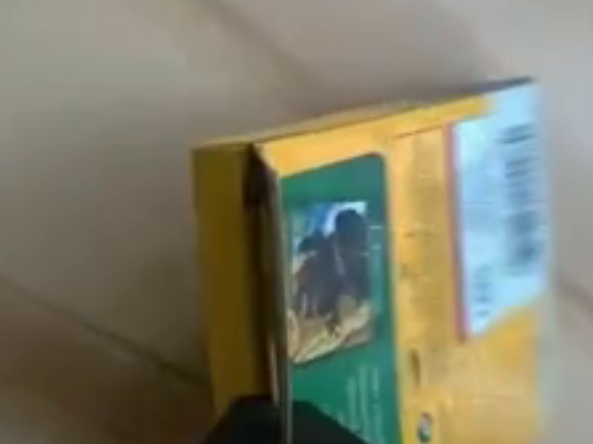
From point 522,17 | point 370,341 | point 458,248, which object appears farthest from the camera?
point 522,17

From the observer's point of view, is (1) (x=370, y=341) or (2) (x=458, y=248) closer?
(1) (x=370, y=341)

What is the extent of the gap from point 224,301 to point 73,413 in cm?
3.7

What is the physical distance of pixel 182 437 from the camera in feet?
0.463

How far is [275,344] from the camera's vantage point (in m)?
0.107

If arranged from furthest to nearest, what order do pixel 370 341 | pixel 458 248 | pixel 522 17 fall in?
1. pixel 522 17
2. pixel 458 248
3. pixel 370 341

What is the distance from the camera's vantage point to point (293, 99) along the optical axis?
6.13 inches

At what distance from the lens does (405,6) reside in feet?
0.572

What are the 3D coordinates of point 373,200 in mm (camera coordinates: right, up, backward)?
(11, 3, -128)

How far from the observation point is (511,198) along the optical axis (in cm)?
16.8

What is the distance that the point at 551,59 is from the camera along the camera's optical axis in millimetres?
208

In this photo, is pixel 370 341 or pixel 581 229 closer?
pixel 370 341

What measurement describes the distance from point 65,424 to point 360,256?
0.051 meters

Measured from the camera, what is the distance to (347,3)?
0.164 m

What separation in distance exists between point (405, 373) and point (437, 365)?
10 millimetres

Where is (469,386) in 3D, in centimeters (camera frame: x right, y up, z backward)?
(2.9, -2.9, -15.2)

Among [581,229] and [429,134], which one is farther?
[581,229]

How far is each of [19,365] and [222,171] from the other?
0.044 meters

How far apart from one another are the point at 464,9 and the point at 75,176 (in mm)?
97

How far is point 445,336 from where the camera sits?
0.477ft

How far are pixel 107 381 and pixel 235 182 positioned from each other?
0.148ft

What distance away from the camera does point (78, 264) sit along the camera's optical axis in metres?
0.127

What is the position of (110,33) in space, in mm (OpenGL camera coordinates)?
(-29, 29, -131)
